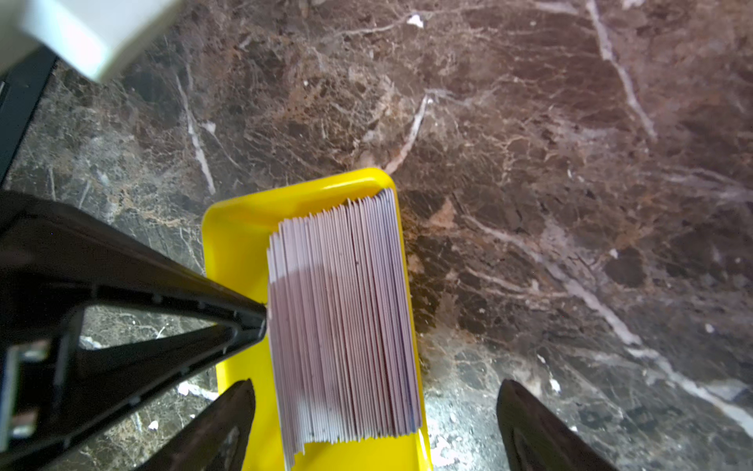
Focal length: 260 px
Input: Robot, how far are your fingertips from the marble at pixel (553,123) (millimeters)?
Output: 144 mm.
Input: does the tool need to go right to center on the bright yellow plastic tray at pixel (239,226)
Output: No.
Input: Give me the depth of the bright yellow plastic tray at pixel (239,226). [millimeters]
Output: 132 mm.
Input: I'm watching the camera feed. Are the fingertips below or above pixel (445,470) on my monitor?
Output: Above.
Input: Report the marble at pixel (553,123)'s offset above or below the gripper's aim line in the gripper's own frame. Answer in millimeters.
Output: Up by 79 mm.
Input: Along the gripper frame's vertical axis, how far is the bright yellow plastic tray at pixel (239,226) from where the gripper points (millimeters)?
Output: Up by 36 mm.
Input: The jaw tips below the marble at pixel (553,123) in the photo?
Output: Yes.
